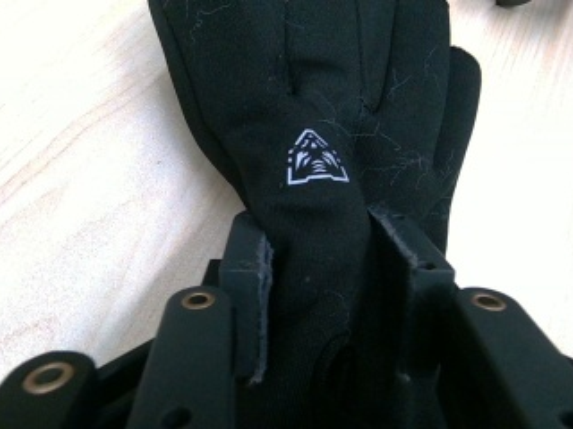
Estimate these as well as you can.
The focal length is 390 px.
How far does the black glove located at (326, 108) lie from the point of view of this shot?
Estimated at 0.098 m.
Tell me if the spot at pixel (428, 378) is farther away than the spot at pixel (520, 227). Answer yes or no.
No
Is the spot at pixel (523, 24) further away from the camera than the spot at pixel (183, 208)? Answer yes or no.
Yes
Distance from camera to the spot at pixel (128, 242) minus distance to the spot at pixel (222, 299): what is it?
Just about 0.041 m.
